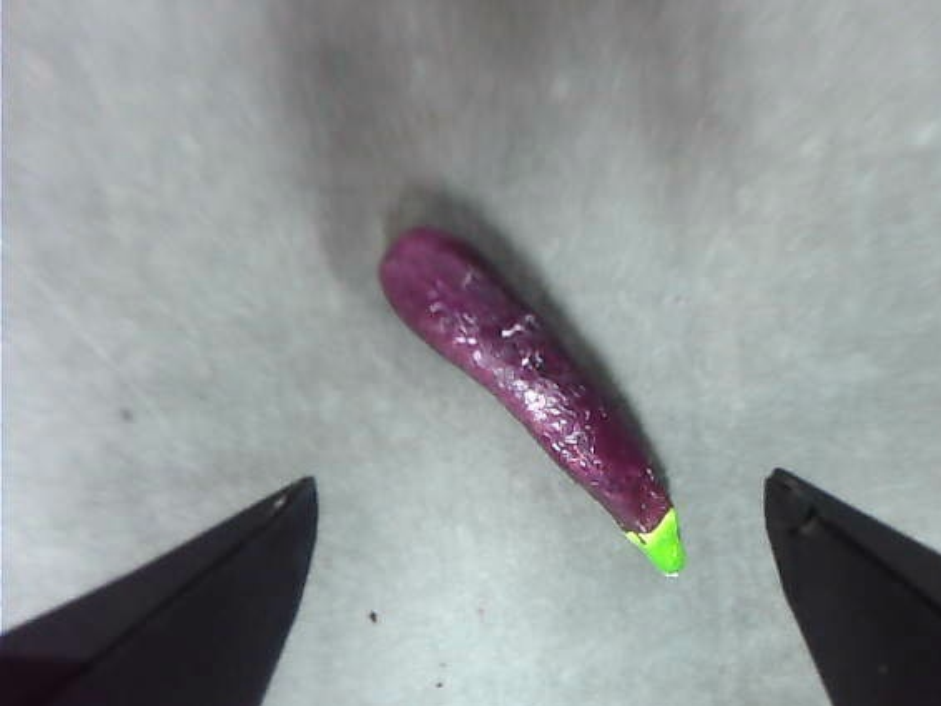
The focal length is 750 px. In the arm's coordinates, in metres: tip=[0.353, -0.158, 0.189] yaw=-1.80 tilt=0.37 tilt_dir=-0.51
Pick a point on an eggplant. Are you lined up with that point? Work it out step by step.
Eggplant: at (524, 384)
Spot straight below the gripper: (500, 409)
Error right in the picture: about 0.007 m
Error up in the picture: about 0.012 m
Picture right, in the arm's axes = (cos(yaw), sin(yaw)) = (cos(-1.80), sin(-1.80)) = (-0.227, -0.974)
Picture up, in the arm's axes = (-sin(yaw), cos(yaw)) = (0.974, -0.227)
Move = error right * picture right + error up * picture up = 0.007 * (-0.227, -0.974) + 0.012 * (0.974, -0.227) = (0.010, -0.010) m
Goal = tip + move = (0.353, -0.158) + (0.010, -0.010) = (0.363, -0.168) m
Length of the move = sqrt(0.010^2 + (-0.010)^2) = 0.014 m
Lined up (within 0.02 m)? 0.014 < 0.02, so yes
